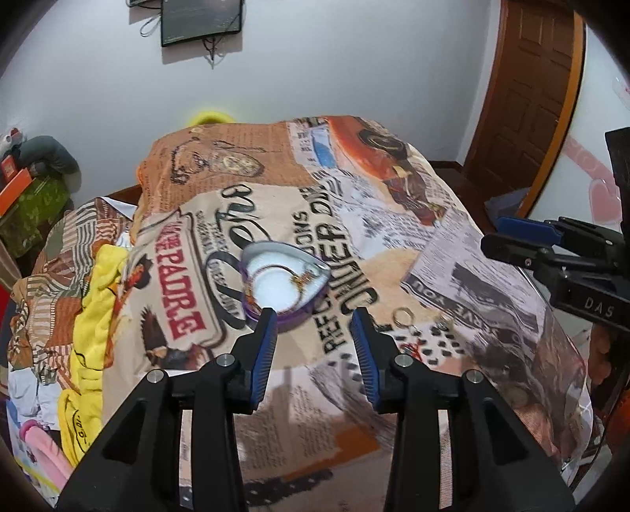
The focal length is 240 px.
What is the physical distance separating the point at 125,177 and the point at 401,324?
1588 millimetres

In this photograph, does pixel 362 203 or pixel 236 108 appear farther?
pixel 236 108

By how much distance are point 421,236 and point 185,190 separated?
433mm

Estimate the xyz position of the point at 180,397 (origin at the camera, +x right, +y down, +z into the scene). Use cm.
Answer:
(-4.5, 4.8, 6.1)

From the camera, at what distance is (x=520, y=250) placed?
112mm

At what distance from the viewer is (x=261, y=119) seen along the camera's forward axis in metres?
1.199

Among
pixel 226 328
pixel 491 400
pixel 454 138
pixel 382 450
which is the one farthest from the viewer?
pixel 454 138

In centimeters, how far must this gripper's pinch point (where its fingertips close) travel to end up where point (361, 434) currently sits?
9.4

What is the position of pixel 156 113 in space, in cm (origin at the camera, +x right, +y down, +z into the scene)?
(-84.8, -74.8, 92.1)

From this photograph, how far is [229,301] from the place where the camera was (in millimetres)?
248

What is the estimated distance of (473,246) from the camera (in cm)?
37.2

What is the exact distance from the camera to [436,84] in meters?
1.302

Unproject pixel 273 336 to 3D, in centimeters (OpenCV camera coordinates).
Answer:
(-2.0, 3.9, 10.7)

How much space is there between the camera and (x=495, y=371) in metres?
0.161

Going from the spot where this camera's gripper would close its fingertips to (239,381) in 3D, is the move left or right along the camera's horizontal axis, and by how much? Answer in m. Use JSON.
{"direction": "left", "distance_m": 0.025}

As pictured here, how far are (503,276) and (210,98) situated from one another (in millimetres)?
1404

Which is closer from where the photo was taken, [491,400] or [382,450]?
[491,400]

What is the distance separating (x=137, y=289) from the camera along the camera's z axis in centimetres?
23.3

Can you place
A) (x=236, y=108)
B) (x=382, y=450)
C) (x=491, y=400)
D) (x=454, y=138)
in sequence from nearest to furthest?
1. (x=491, y=400)
2. (x=382, y=450)
3. (x=236, y=108)
4. (x=454, y=138)

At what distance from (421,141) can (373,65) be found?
2.561 feet

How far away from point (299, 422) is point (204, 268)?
20.1cm

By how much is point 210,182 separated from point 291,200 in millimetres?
165

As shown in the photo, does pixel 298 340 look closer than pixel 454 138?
Yes

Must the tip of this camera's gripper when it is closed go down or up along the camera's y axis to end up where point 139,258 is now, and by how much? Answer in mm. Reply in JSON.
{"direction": "up", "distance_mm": 29}

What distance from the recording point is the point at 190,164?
45.2 centimetres

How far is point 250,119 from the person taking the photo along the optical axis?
3.859 ft

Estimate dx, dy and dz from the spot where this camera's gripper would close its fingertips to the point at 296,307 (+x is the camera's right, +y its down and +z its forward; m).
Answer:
(-0.018, 0.016, 0.094)
